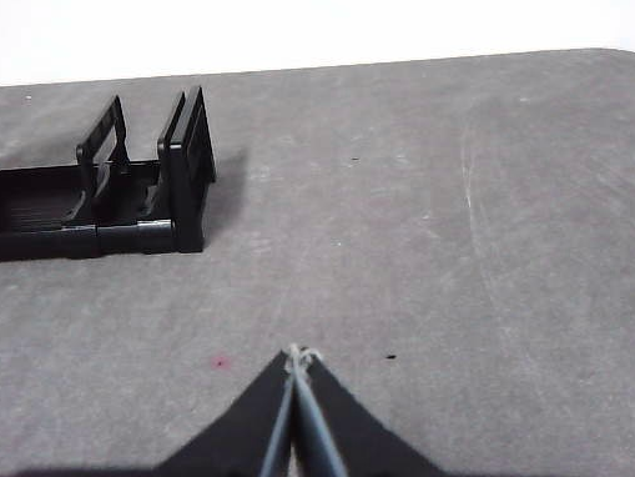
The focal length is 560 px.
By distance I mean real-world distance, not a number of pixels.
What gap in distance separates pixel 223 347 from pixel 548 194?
27.4 centimetres

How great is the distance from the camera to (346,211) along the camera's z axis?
0.424 m

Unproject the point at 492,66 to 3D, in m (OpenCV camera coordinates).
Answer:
(0.213, -0.210, 0.705)

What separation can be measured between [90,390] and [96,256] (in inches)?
5.02

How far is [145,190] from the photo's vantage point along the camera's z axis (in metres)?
0.444

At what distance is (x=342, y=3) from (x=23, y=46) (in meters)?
0.407

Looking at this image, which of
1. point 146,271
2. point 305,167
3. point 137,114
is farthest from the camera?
point 137,114

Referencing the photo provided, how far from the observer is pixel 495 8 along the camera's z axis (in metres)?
0.718

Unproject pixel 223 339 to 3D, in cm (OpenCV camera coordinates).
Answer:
(-5.2, 5.6, 30.9)

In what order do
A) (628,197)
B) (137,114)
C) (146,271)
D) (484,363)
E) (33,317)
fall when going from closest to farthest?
(484,363)
(33,317)
(146,271)
(628,197)
(137,114)

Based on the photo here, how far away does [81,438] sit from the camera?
10.01 inches

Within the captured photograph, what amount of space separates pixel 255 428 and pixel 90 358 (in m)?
0.239

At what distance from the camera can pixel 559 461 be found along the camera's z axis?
9.42 inches

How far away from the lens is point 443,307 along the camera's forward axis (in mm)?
325

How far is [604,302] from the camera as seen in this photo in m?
0.324

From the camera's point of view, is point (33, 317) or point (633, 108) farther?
point (633, 108)

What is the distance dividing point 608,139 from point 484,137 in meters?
0.104

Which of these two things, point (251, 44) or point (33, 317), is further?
point (251, 44)

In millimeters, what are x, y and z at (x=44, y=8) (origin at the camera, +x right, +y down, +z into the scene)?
(-335, -282, 691)

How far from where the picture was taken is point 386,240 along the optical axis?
388 mm

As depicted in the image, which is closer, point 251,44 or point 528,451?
point 528,451

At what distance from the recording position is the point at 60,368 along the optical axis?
293 millimetres

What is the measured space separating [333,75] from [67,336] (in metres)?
0.496
